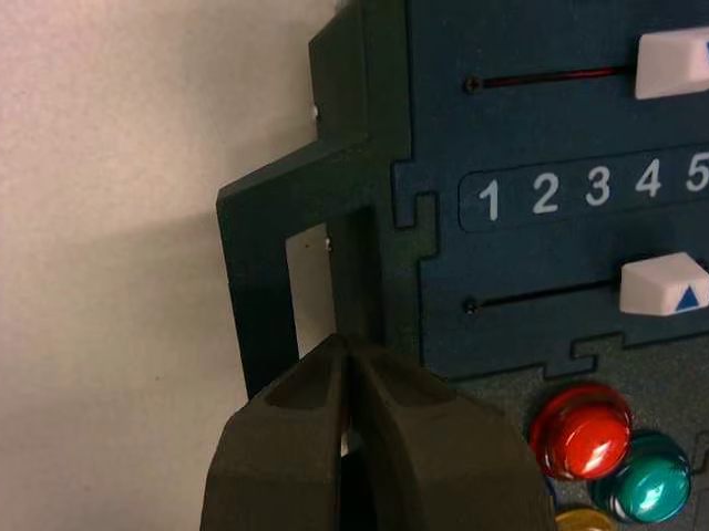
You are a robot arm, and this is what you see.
- Let me know the depth of the surface at 65,251. A rough figure will do.
- Approximately 19 cm.
- What depth would a depth sensor at the camera report for the surface at 34,469? A rough figure will do.
- Approximately 21 cm.
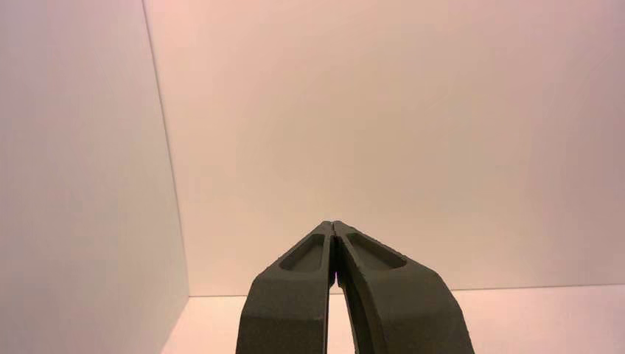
- Let me know the depth of the surface at 102,118. A rough figure will do.
- Approximately 38 cm.
- What depth would a depth sensor at the camera report for the surface at 528,44? A rough figure will do.
- Approximately 50 cm.
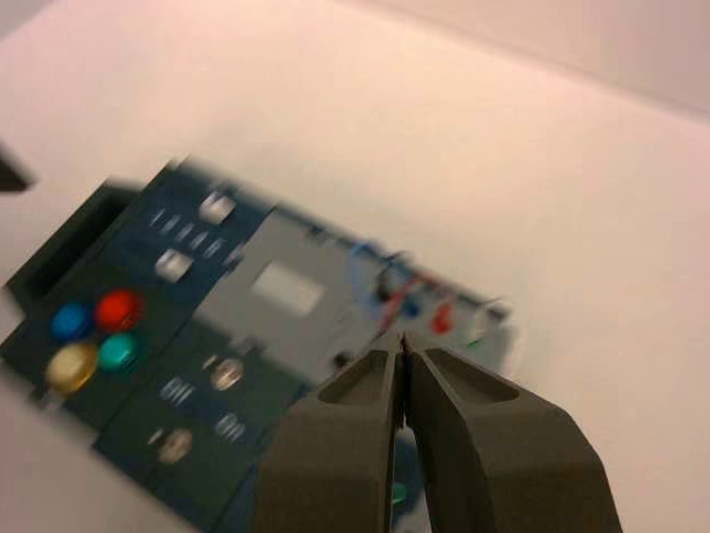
- Let me know the depth of the surface at 595,352. A rough figure will do.
- Approximately 35 cm.
- What depth would a depth sensor at the camera report for the surface at 265,252? A rough figure will do.
- Approximately 36 cm.
